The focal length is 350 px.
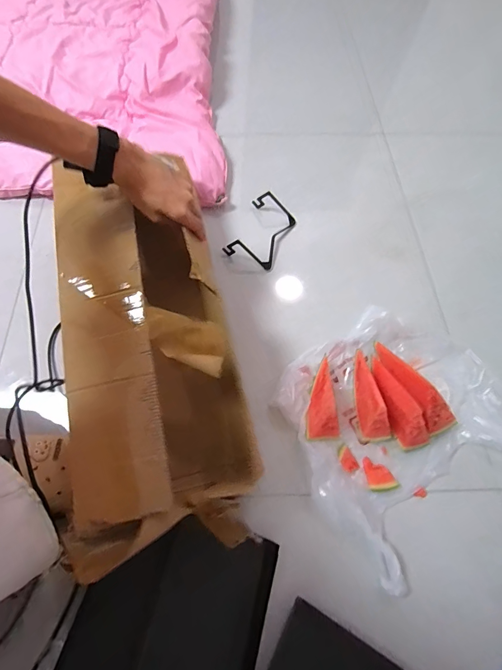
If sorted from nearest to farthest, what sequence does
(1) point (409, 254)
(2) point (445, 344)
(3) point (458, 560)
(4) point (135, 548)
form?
(4) point (135, 548) < (3) point (458, 560) < (2) point (445, 344) < (1) point (409, 254)

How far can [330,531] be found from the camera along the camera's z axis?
0.522 m

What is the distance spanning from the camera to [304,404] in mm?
582

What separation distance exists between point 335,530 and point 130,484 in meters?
0.300

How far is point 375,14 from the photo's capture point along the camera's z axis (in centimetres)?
176.7

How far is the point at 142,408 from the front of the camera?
1.376ft

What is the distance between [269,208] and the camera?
0.763m

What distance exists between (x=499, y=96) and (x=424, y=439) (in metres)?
2.181

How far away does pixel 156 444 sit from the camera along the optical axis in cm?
40.8

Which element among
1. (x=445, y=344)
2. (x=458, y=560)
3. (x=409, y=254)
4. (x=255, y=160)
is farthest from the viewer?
(x=255, y=160)

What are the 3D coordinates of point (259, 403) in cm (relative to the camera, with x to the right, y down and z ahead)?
(1.1, 11.3, 59.8)

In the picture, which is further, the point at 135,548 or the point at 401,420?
the point at 401,420

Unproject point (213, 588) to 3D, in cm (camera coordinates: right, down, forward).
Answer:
(-5.6, 35.9, 51.4)

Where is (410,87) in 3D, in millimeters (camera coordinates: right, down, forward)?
(875, -1374, 1960)

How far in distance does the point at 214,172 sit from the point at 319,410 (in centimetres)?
53.4

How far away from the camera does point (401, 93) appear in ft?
6.538

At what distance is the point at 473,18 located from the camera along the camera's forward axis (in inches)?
70.27

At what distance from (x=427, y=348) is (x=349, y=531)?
1.087 feet

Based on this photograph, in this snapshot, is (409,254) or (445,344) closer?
(445,344)

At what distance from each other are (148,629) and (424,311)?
0.656 m

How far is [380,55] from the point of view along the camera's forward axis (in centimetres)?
189.1

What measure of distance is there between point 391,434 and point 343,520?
14.7 cm

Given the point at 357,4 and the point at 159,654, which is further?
the point at 357,4
